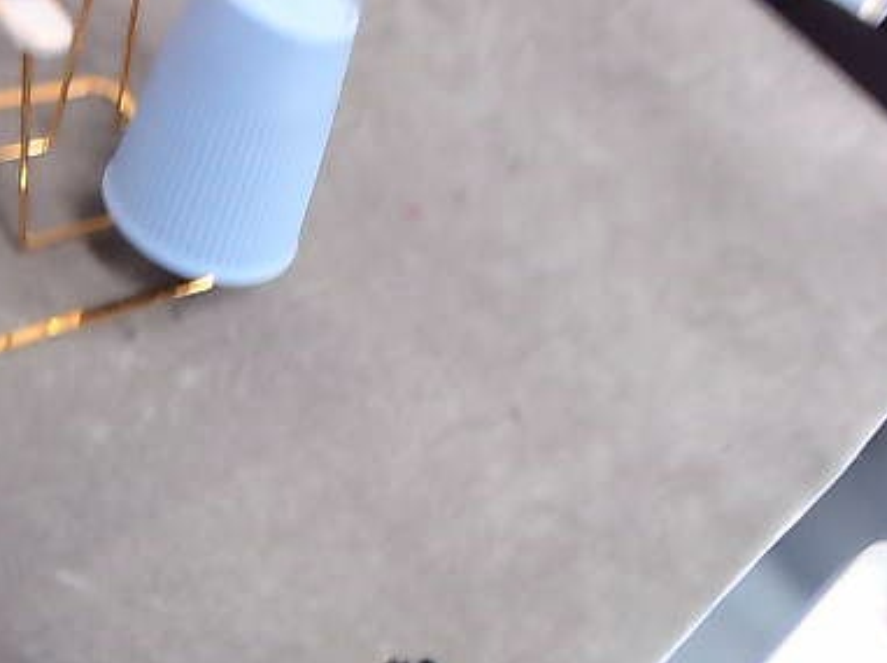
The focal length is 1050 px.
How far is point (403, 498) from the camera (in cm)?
45.6
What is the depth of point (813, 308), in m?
0.641
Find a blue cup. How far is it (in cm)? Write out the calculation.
Pixel: (208, 184)
Opposite edges: (147, 82), (326, 132)
Apparent size = √((326 − 147)² + (132 − 82)²) = 186 px
Physical size ≈ 6.8 cm
Distance = focal length × physical size ÷ apparent size = 1050 × 6.8 ÷ 186 = 38.4 cm
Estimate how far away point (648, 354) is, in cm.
56.4
